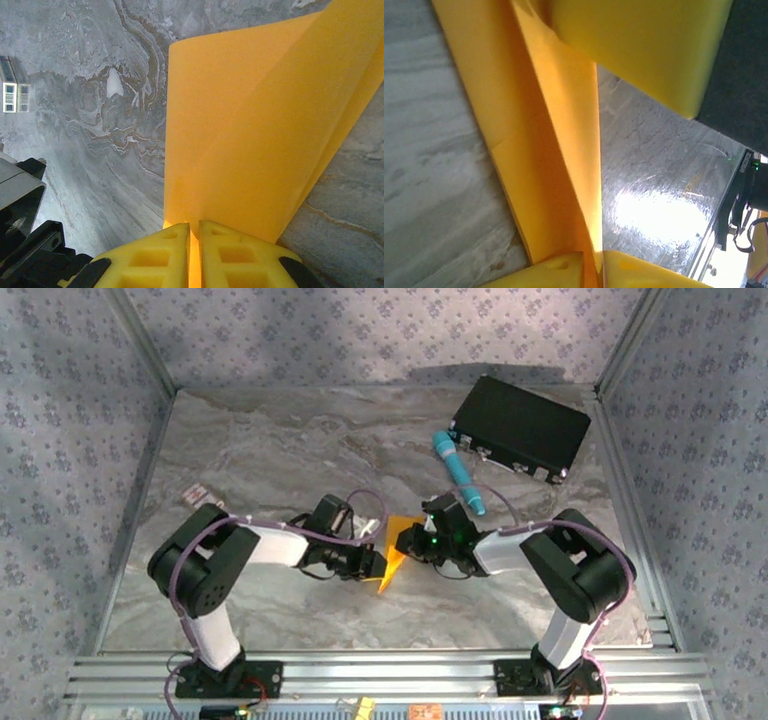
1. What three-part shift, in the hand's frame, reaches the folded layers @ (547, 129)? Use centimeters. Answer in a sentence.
The fingertips need to go 1.2 cm to the left, 4.6 cm up and 0.3 cm forward.
